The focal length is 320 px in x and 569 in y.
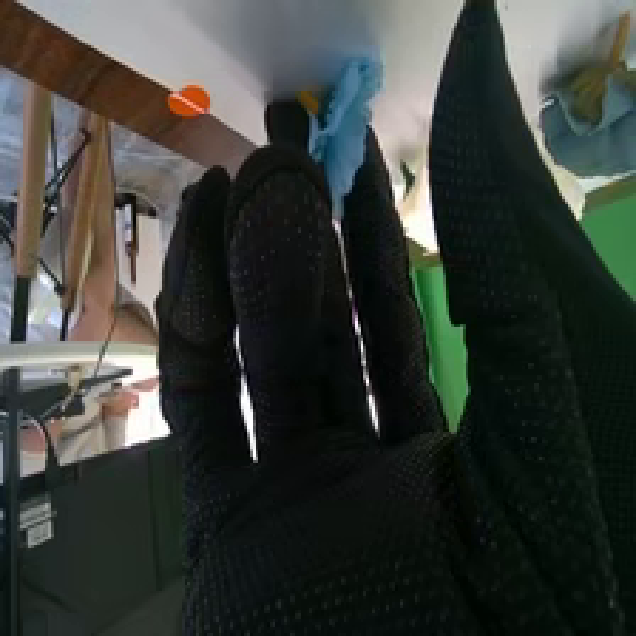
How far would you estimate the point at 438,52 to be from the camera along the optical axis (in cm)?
12.6

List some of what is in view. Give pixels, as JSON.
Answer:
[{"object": "blue flower", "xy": [344, 120]}]

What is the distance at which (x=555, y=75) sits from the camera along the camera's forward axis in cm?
14.6

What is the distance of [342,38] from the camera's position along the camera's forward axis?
0.378ft

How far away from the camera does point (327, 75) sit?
0.128m

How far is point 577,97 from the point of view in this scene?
14.7 cm

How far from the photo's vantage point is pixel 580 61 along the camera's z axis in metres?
0.141
